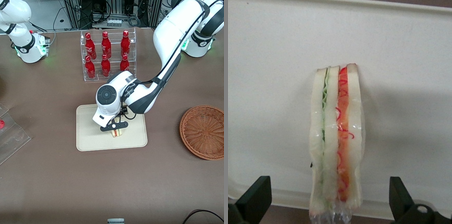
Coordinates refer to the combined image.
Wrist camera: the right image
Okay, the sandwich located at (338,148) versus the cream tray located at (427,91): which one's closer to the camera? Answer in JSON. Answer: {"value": "sandwich"}
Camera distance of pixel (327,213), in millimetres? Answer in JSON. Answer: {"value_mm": 169}
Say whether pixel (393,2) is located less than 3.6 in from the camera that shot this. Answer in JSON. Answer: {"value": false}
